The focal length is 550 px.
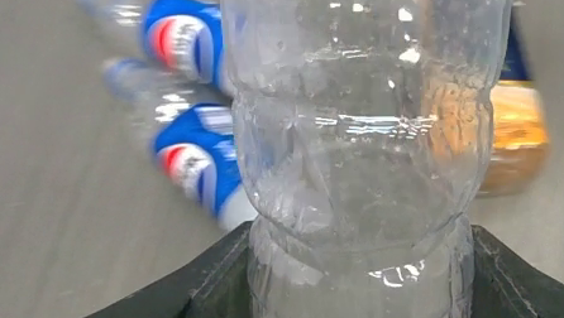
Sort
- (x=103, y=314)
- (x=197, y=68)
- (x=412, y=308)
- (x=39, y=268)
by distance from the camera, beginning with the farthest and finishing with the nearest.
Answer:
(x=39, y=268) → (x=197, y=68) → (x=412, y=308) → (x=103, y=314)

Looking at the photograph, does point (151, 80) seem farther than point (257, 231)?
Yes

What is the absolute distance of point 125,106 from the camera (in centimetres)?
41.8

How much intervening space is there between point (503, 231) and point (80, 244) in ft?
0.978

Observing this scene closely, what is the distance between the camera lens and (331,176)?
0.106m

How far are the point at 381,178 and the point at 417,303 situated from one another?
28 millimetres

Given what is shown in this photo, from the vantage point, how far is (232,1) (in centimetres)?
11.3

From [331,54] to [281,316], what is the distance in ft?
0.183

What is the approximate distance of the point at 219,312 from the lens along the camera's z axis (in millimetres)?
103

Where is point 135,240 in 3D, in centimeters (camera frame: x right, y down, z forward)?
(-10.1, 5.8, 40.7)

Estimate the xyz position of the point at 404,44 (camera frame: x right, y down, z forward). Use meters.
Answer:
(0.023, -0.021, 0.101)

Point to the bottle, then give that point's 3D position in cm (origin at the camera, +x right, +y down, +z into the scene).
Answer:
(362, 115), at (1.6, -0.8, 10.3)

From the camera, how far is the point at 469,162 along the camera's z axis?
0.109 metres

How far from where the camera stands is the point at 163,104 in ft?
1.257

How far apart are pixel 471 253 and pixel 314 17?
61 mm

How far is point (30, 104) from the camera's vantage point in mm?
481

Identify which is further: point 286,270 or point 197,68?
point 197,68

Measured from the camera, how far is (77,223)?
427 millimetres
